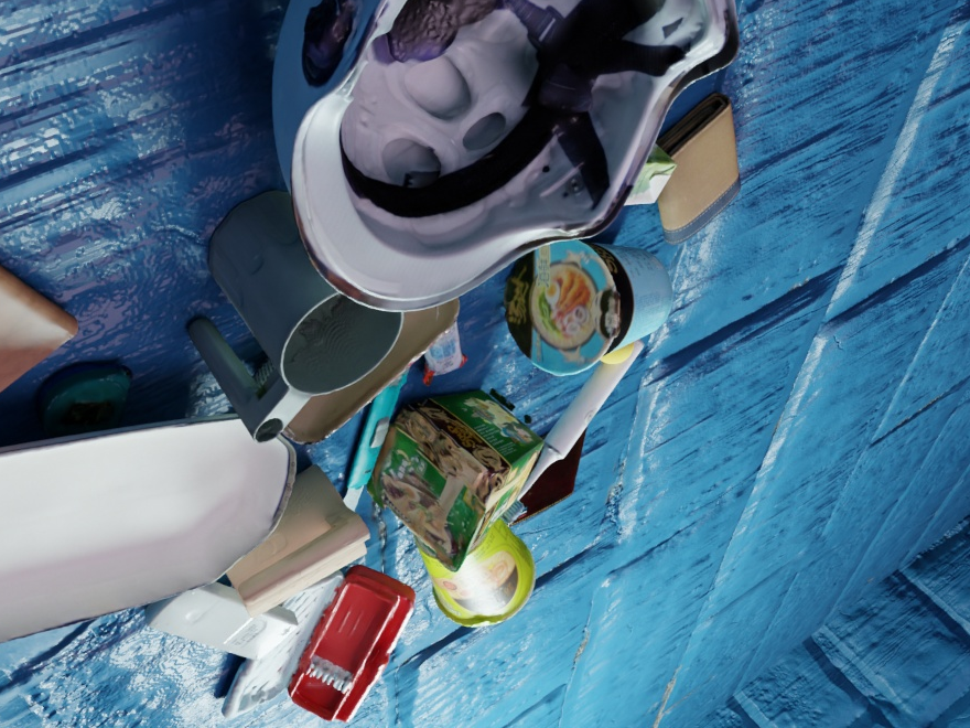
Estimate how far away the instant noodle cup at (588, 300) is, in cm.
84.1
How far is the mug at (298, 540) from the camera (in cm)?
79.0
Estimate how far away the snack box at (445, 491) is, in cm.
88.7
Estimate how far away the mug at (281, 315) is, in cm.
61.9
